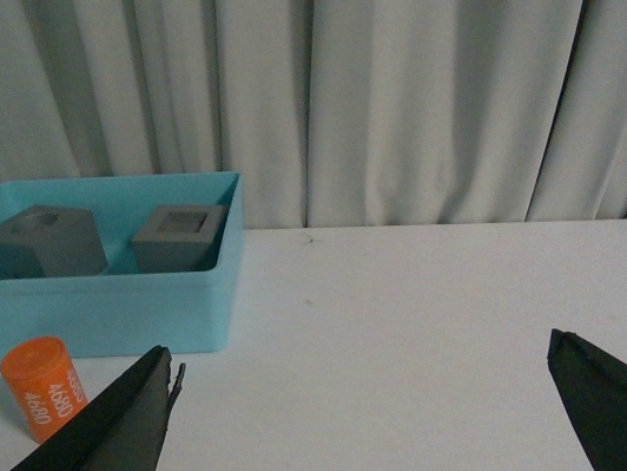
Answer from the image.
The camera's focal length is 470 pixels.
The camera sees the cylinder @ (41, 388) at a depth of 34.7 cm.
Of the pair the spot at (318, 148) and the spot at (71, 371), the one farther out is the spot at (318, 148).
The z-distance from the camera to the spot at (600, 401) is 8.5 cm.
